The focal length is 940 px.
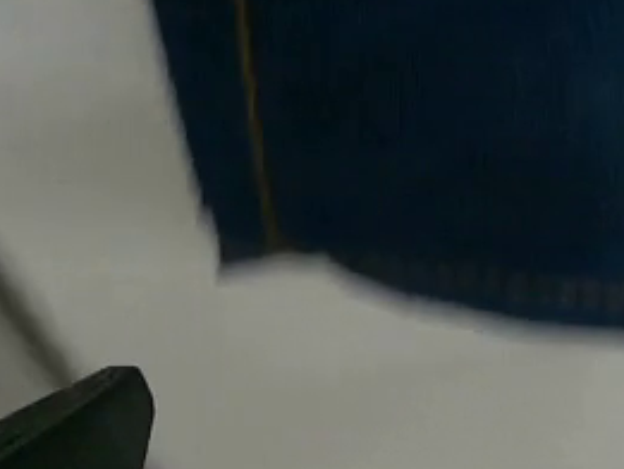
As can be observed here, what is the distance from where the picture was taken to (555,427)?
7.98 inches

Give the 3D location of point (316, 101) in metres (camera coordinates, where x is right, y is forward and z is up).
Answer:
(0.001, 0.171, 0.024)

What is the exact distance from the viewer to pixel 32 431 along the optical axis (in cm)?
11.8

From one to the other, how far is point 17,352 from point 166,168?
4.89 inches

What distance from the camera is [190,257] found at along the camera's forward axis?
0.673 ft

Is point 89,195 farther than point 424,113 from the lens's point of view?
Yes

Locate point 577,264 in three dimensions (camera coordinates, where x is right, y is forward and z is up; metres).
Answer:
(0.052, 0.176, -0.006)

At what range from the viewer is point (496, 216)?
0.174m

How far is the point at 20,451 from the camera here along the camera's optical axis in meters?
0.112

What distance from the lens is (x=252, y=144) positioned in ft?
0.590

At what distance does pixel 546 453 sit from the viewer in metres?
0.208

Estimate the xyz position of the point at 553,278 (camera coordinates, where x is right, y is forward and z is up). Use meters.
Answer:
(0.048, 0.179, -0.009)

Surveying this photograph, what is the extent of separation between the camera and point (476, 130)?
0.544ft

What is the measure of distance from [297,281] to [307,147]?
0.117 ft

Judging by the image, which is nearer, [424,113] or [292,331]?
[424,113]

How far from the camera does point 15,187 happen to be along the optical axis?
208 millimetres

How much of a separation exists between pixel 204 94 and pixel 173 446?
102mm

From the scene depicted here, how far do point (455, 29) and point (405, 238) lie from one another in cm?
4.4

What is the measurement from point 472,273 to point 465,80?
0.041m

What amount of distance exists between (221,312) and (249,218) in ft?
0.100

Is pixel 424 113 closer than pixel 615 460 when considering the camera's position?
Yes
